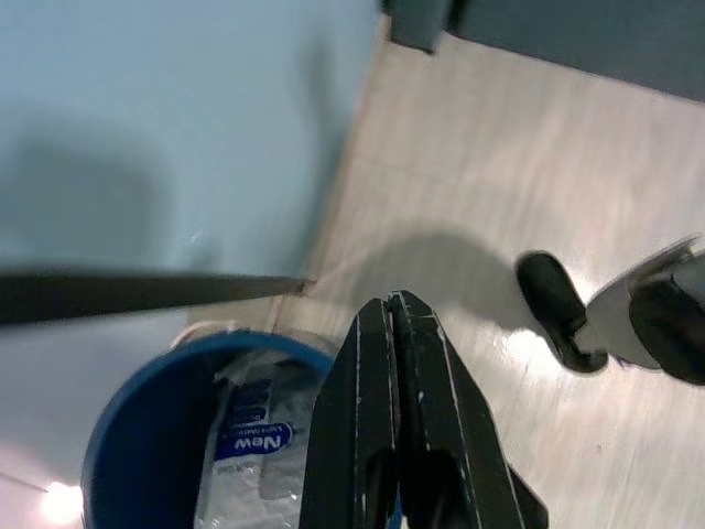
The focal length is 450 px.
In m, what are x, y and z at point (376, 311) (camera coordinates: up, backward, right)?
(-0.010, -0.094, 0.004)

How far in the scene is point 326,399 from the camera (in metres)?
0.07

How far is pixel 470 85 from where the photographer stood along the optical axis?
704 mm

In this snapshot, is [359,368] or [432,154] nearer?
[359,368]

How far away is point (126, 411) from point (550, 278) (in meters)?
0.54

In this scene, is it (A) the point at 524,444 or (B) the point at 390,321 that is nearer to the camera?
(B) the point at 390,321

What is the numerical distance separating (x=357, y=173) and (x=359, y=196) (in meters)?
0.04

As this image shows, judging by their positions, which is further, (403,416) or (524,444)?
(524,444)

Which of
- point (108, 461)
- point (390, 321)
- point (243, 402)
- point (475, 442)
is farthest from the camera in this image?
point (243, 402)

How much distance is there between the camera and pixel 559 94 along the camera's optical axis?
2.287 feet

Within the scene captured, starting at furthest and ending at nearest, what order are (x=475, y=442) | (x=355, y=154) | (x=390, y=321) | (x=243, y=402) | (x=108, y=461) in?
(x=355, y=154) → (x=243, y=402) → (x=108, y=461) → (x=390, y=321) → (x=475, y=442)

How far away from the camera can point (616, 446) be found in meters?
0.65

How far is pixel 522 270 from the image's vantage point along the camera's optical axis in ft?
2.16

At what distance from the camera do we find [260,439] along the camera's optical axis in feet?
1.83

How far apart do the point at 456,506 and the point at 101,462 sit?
16.88 inches

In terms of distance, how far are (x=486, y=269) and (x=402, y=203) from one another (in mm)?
161

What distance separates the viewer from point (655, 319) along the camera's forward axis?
34.4 centimetres

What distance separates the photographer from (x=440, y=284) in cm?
68.1

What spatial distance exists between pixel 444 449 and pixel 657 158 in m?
0.78

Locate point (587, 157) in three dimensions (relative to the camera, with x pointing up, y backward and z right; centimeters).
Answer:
(16.4, -68.7, 35.0)

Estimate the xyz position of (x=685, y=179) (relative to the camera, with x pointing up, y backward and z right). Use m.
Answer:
(0.129, -0.676, 0.491)

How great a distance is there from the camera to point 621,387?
658 millimetres

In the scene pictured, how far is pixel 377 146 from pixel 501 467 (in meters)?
0.67
